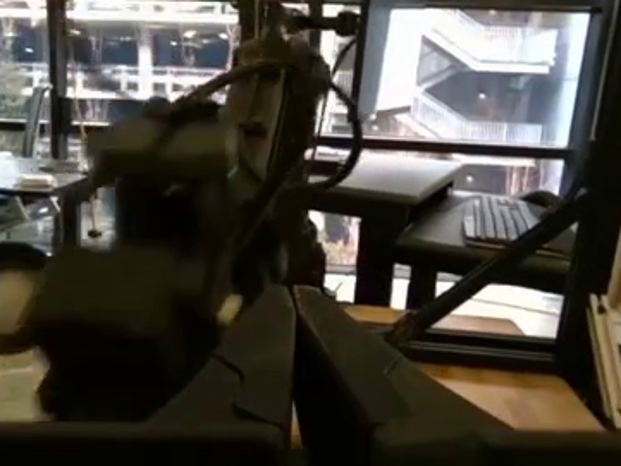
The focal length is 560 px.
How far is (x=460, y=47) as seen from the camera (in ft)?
9.65

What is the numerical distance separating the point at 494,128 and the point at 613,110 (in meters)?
2.45

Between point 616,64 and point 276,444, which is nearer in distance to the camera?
point 276,444

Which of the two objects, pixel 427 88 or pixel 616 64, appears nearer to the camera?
pixel 616 64

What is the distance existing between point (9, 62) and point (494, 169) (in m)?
2.69

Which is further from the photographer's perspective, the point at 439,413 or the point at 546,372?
the point at 546,372

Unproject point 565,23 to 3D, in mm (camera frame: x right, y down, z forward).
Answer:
(1261, -1055, 2946)

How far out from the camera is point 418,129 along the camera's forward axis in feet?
9.92

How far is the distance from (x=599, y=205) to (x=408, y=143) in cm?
234.4

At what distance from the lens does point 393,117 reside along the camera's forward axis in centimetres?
299.5

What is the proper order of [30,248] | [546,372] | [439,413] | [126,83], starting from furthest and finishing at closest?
[126,83] > [546,372] > [30,248] > [439,413]

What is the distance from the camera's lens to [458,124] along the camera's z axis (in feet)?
9.94

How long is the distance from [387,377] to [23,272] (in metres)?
0.62

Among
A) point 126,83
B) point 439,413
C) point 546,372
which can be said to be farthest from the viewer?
point 126,83

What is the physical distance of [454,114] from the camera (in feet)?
9.89

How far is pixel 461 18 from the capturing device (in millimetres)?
2908

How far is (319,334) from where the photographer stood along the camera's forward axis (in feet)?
0.28

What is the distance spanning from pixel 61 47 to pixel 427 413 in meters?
3.25

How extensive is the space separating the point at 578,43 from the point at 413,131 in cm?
91.0

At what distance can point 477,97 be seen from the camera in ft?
9.86

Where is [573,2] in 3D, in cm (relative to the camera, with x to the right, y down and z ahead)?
(129.6, -115.1, 292.8)

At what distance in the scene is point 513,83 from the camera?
2999mm

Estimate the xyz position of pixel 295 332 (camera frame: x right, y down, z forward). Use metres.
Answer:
(-0.003, 0.015, 0.088)
